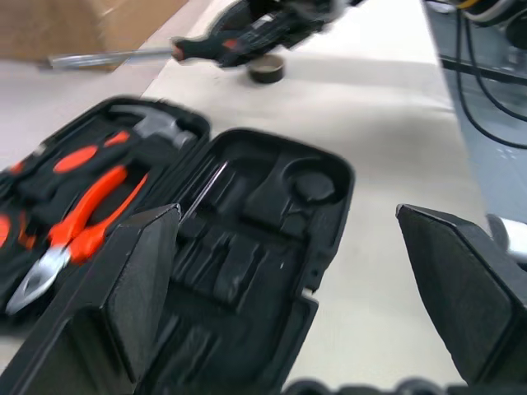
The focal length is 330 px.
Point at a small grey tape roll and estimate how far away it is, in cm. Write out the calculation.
Location: (268, 70)
Edge pixels: (247, 69), (284, 69)
Span in pixels = 284 - 247 = 37 px
True span ≈ 4.8 cm
Distance from the camera = focal length * true span / span in pixels = 330 * 4.8 / 37 = 42.8 cm
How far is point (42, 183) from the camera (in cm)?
27.1
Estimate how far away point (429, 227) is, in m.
0.086
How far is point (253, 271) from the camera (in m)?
0.235
